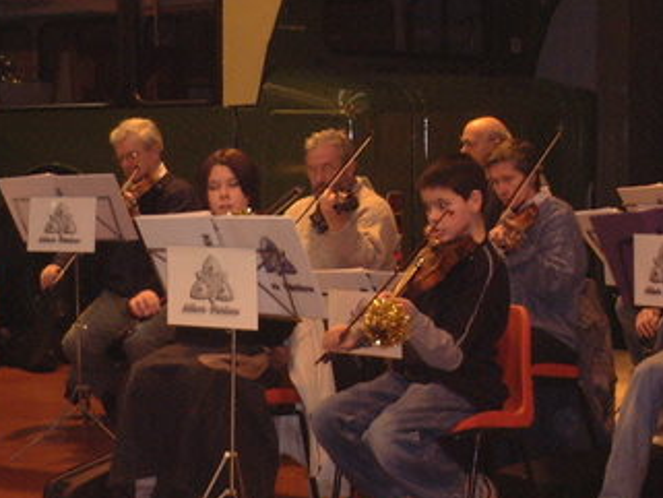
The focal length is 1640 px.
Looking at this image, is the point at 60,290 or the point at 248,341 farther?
the point at 60,290

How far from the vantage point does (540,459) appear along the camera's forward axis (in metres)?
6.69

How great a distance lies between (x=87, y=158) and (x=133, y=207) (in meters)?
2.17

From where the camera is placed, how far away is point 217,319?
5.43m

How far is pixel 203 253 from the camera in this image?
5.44m

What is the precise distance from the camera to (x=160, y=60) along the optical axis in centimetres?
927

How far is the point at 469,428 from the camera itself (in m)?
5.60

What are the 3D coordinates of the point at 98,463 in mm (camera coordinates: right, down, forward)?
(-945, 868, 6675)

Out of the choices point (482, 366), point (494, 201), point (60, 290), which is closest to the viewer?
point (482, 366)

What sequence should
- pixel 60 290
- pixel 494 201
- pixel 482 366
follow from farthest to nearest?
pixel 60 290 > pixel 494 201 > pixel 482 366

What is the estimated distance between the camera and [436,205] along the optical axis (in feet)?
18.6

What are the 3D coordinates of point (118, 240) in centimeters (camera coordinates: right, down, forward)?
(-97, -4, 747)

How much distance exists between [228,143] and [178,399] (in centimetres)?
308

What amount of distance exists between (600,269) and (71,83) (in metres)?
3.36

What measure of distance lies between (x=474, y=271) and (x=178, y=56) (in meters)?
3.95

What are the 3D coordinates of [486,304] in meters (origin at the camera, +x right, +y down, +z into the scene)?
(0.53, 0.19, 5.64)

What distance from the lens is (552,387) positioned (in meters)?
6.81

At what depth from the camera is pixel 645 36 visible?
10.8 metres

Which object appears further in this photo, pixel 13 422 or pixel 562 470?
pixel 13 422

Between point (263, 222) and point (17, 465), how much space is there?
291 centimetres

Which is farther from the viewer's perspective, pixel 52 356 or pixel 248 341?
pixel 52 356

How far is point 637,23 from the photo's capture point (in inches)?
420

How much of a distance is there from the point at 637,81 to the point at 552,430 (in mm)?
4449
